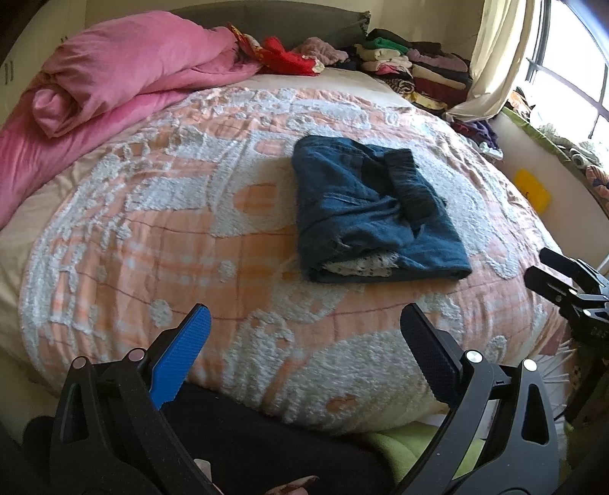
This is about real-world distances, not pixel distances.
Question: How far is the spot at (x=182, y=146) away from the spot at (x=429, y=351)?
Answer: 38.6 cm

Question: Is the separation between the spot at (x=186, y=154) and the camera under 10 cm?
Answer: no

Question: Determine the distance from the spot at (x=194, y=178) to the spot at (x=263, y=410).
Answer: 26.5 cm

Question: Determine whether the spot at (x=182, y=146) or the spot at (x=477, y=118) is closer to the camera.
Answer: the spot at (x=182, y=146)

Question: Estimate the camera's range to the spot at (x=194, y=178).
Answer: 26.3 cm

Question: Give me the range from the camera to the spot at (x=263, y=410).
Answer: 15.6 cm

